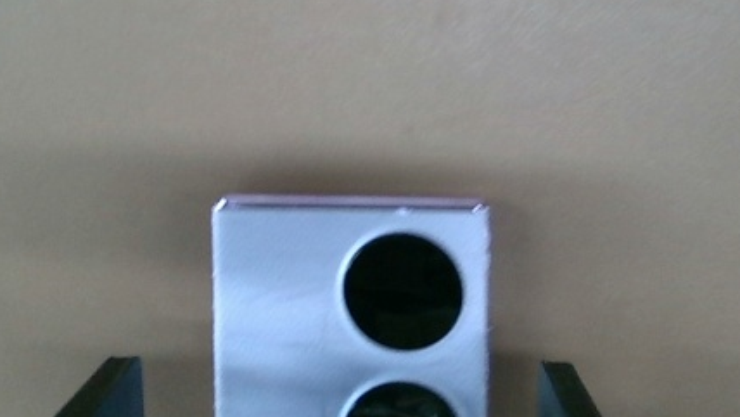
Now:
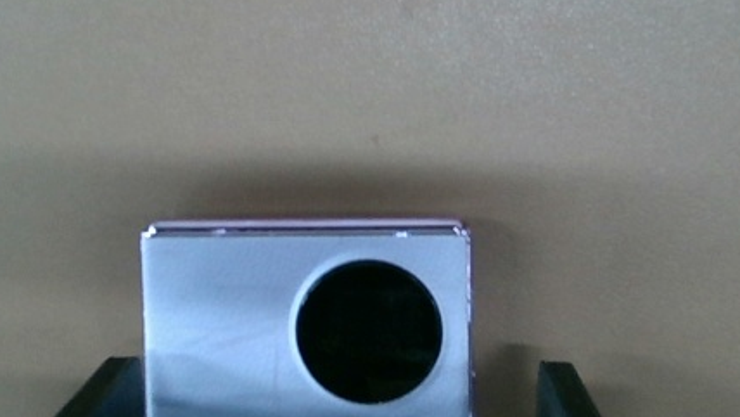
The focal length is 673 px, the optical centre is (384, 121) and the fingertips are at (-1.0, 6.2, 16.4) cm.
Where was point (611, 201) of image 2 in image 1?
[607, 188]
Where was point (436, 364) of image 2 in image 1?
[458, 319]
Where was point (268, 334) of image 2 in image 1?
[318, 292]
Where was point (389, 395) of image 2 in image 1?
[418, 344]
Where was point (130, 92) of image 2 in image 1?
[199, 87]
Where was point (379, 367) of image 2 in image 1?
[410, 323]
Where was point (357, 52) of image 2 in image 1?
[395, 57]
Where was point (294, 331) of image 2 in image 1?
[341, 290]
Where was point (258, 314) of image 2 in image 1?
[310, 275]
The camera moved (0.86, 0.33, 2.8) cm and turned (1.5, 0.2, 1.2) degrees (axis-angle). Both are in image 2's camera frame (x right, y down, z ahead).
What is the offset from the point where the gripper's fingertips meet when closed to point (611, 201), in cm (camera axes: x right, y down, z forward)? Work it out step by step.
Same point in image 1: (607, 188)
Lens distortion: small
With the camera's turn undone = (607, 188) rotated by (-1.5, -0.2, -1.2) degrees = (607, 201)
Parallax in x = 607 - 611 = -4 px, too small to triangulate
Depth by eye ≈ 15.8 cm
Right of the camera = (x - centre x) × depth / focal length = (611 - 384) × 15.8 / 673 = 5.3 cm
Down from the camera = (y - centre y) × depth / focal length = (201 - 121) × 15.8 / 673 = 1.9 cm
Offset = (right, down, depth) - fingertips = (5.3, 1.9, 15.8) - (-1.0, 6.2, 16.4) = (6.3, -4.3, -0.6) cm
Is that point where the fingertips would close? no
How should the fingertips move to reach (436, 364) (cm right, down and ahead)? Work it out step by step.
Same point in image 1: (458, 319)
Lens distortion: small
With the camera's turn undone = (458, 319) rotated by (-1.5, -0.2, -1.2) degrees = (461, 337)
Parallax in y = 337 - 364 = -27 px
Pixels from centre = 337 - 121 = 216 px
Depth = (focal length × move down - pixels from centre × move ahead) / parallax = (673 × 0.33 - 216 × 2.8) / (-27) = (222.09 - 604.8) / (-27) = -382.71 / (-27) = 14.2 cm
Right of the camera = (x - centre x) × depth / focal length = (436 - 384) × 14.2 / 673 = 1.1 cm
Down from the camera = (y - centre y) × depth / focal length = (364 - 121) × 14.2 / 673 = 5.1 cm
Offset = (right, down, depth) - fingertips = (1.1, 5.1, 14.2) - (-1.0, 6.2, 16.4) = (2.1, -1.1, -2.2) cm
Is that point where the fingertips would close? maybe
